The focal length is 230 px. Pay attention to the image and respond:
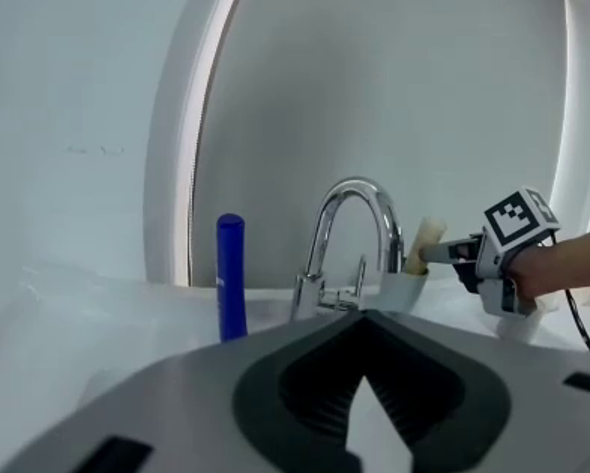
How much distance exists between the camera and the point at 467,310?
0.42 metres

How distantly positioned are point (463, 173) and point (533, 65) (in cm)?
64.9

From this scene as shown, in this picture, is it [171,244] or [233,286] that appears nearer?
[233,286]

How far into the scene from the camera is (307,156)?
0.47 metres

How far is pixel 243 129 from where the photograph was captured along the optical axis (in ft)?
1.45

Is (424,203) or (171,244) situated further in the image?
(424,203)

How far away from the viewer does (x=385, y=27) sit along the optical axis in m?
0.38

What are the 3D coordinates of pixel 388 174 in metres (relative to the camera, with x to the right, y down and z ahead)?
(0.225, -0.151, 0.508)

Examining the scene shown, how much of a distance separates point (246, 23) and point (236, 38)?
4.1 centimetres

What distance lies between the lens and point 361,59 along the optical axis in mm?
405

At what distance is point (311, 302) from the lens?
12.92 inches

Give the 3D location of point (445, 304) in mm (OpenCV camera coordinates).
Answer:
(341, 172, 451)

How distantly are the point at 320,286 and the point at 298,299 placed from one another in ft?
0.12

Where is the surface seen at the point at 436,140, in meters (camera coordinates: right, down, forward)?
(0.369, -0.257, 0.489)

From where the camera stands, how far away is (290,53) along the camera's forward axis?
15.49 inches

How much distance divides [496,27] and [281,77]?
77.4 cm

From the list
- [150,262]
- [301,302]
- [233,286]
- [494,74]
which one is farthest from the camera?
[494,74]

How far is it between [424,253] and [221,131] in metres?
0.45

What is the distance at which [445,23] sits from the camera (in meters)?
0.37

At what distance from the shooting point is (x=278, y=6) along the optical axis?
0.35 m

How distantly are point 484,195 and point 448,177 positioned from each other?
194 millimetres

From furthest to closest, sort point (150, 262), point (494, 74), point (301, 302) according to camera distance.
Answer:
1. point (494, 74)
2. point (150, 262)
3. point (301, 302)

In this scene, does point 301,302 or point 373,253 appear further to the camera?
point 373,253
